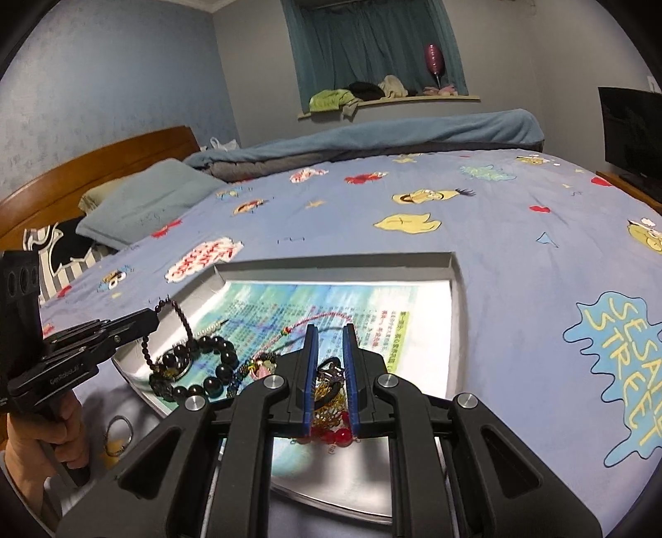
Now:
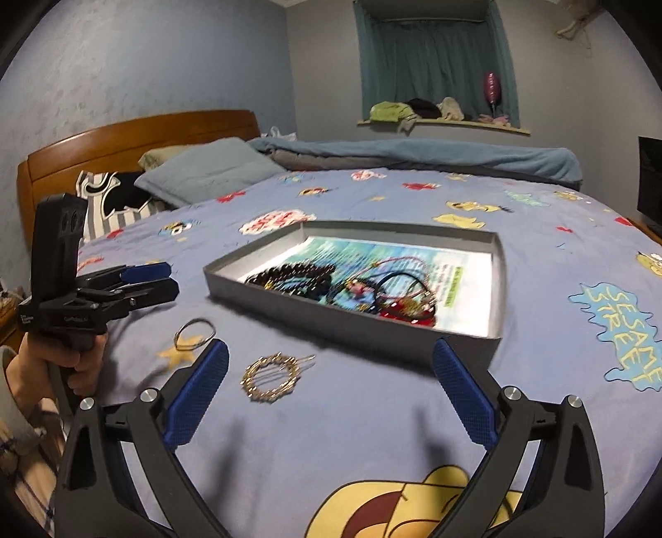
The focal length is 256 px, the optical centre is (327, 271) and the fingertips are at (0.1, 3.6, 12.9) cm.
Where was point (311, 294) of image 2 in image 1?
[210, 388]
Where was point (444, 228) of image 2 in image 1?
[382, 254]
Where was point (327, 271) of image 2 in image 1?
[231, 349]
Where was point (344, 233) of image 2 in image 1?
[262, 274]
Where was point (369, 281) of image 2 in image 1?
[280, 356]
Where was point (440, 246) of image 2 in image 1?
[377, 279]
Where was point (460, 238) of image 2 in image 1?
[403, 266]
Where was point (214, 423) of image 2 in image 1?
out of view
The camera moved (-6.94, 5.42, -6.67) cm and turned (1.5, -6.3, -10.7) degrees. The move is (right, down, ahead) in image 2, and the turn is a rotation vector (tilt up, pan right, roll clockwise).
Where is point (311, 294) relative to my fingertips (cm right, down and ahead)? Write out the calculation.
In image 1: (210, 388)
Lens distortion: too large to triangulate
Depth by eye ≈ 23.8 cm
Right of the camera = (x − centre x) × depth / focal length = (311 − 327) × 23.8 / 256 = -1.5 cm
Down from the camera = (y − centre y) × depth / focal length = (294 − 271) × 23.8 / 256 = 2.1 cm
From the fingertips = (right, down, depth) − fingertips = (-1.5, 2.1, 23.8) − (0.1, 3.6, 12.9) = (-1.6, -1.5, 10.9) cm
Between the fingers? no
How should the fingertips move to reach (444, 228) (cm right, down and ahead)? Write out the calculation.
In image 1: (382, 254)
Lens distortion: too large to triangulate
Depth by eye ≈ 28.2 cm
Right of the camera ≈ 14.0 cm
Down from the camera ≈ -5.2 cm
From the fingertips = (right, down, depth) − fingertips = (14.0, -5.2, 28.2) − (0.1, 3.6, 12.9) = (13.9, -8.8, 15.3) cm
Between the fingers? no
